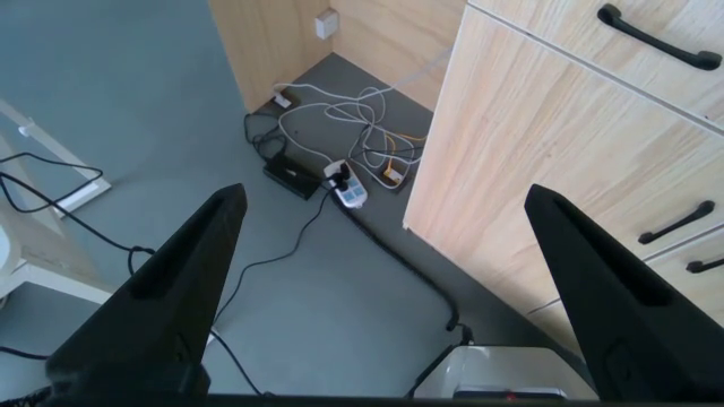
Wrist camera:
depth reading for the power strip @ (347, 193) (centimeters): 116
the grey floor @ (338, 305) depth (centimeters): 104
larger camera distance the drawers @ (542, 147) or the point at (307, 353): point at (307, 353)
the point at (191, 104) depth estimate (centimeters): 132
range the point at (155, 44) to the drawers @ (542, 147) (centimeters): 149
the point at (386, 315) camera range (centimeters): 104
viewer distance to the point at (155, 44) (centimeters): 146
